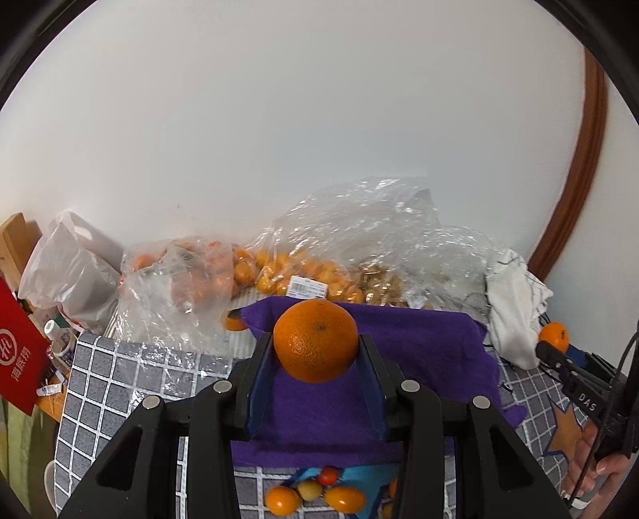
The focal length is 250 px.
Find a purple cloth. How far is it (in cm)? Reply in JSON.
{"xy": [314, 424], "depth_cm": 24.1}
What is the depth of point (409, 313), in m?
0.347
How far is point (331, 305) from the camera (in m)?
0.117
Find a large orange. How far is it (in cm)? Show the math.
Position in the image: (316, 341)
Edge pixels: (273, 341), (358, 341)
Size in the image = 358 - 273 = 85 px
Real size ~ 3.8 cm
Distance = focal length * real size / size in the image = 250 * 3.8 / 85 = 11.2 cm
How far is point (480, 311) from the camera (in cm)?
39.8
